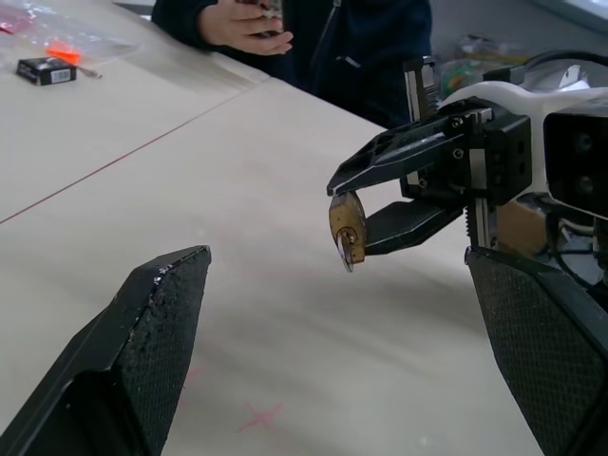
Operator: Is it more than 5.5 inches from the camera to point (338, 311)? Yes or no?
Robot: Yes.
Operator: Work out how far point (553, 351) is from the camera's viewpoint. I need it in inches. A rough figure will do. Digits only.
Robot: 3
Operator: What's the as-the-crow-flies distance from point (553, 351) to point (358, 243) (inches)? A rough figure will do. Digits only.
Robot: 3
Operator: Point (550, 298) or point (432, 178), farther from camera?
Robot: point (432, 178)
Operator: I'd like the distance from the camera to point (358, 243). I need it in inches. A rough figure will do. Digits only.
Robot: 6
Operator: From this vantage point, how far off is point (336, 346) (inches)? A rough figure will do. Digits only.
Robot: 10
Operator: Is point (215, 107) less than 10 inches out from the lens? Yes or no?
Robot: No.
